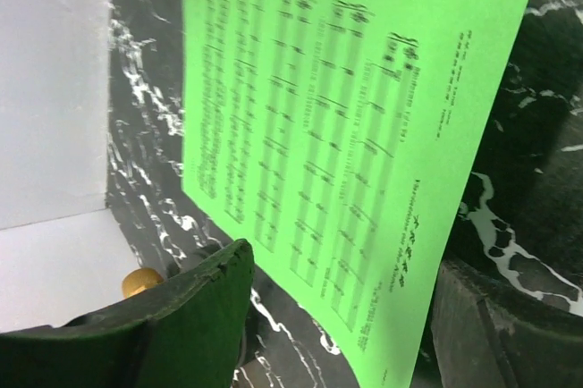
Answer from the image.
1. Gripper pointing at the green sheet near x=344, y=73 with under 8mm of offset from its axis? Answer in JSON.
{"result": false}
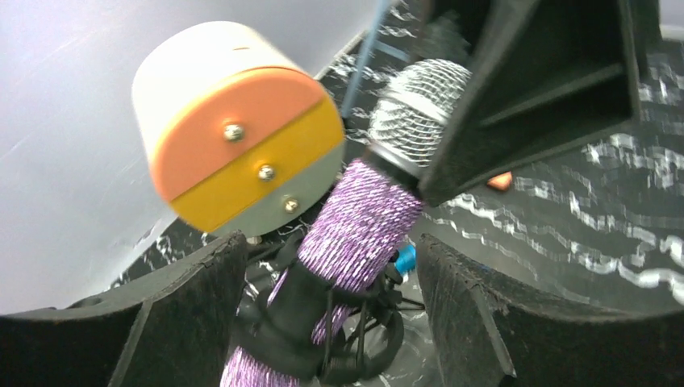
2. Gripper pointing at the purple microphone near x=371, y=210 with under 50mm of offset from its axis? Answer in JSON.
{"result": true}
